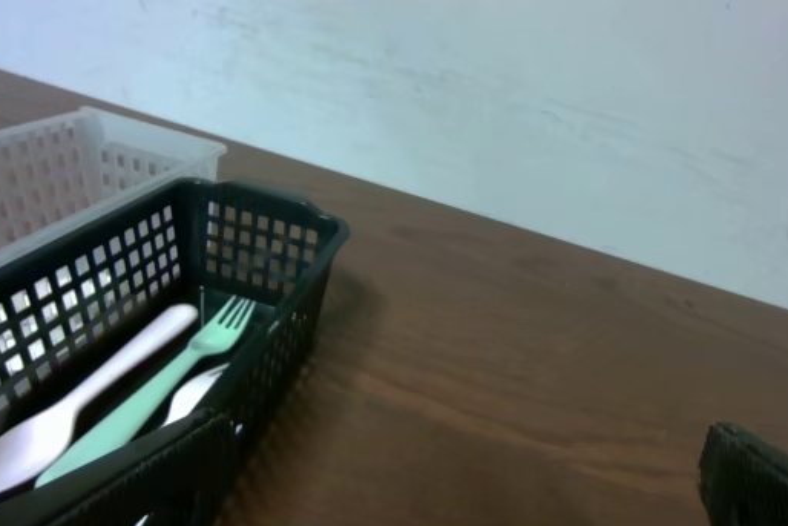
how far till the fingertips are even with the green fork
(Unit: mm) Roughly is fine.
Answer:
About 118mm
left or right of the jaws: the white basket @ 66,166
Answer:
Left
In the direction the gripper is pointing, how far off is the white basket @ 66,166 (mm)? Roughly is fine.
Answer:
About 296mm
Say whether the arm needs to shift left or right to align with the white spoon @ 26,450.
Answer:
Left
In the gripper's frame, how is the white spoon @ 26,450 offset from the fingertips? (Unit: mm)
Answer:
Left by 205mm, then down by 100mm, then forward by 102mm
